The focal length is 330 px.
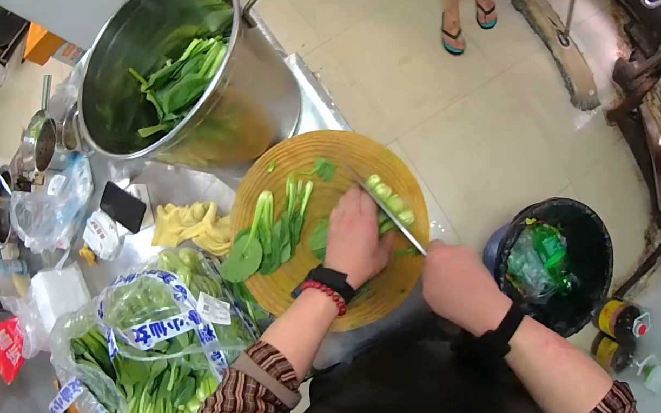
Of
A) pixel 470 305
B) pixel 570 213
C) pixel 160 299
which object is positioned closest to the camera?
pixel 470 305

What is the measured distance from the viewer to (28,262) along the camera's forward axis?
32.73 inches

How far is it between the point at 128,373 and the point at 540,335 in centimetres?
67.5

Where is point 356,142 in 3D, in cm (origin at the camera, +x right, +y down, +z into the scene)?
(4.3, -10.6, 54.3)

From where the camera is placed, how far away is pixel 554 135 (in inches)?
49.24

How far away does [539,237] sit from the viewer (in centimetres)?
106.1

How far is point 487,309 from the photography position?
314 millimetres

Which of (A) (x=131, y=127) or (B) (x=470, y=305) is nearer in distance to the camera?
(B) (x=470, y=305)

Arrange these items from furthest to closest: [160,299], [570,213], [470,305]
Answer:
[570,213] > [160,299] > [470,305]

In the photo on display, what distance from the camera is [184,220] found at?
64.1 centimetres

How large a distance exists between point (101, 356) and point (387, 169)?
681mm

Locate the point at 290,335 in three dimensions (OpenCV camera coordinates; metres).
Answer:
(-0.048, 0.158, 0.383)

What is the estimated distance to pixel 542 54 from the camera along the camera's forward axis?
4.020 feet

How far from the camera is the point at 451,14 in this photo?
1.248 meters

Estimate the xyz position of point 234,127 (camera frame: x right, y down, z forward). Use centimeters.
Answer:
(-17.8, -14.7, 58.9)

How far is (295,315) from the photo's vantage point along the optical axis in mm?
399

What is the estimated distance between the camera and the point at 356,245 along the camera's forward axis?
1.478 ft

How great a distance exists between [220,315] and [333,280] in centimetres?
25.4

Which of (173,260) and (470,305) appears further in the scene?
(173,260)

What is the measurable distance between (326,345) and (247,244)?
256 millimetres

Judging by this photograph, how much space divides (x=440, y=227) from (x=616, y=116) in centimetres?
110.5

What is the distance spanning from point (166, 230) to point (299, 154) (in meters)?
0.354

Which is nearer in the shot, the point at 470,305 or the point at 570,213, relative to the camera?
the point at 470,305
